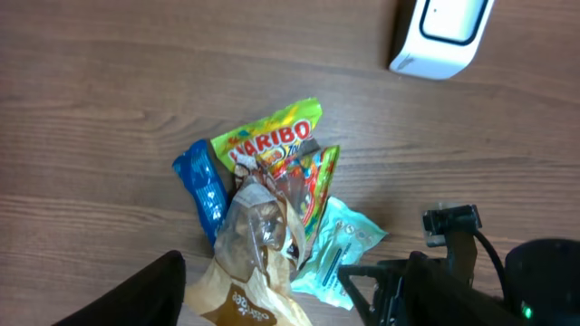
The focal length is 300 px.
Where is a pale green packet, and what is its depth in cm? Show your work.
Location: (349, 234)
Edge pixels: (321, 301), (359, 213)
Span in the image = sqrt((359 - 321)^2 + (301 - 213)^2) = 96 px
Physical span: about 12.0 cm
Distance from the camera = focal length * physical span / span in the image = 300 * 12.0 / 96 = 37.5 cm
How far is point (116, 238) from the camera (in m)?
0.373
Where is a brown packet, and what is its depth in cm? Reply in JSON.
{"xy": [238, 295], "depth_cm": 30.2}
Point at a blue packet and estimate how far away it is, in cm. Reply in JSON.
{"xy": [194, 167], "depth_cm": 33.8}
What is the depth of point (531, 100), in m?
0.427
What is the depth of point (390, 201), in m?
0.407
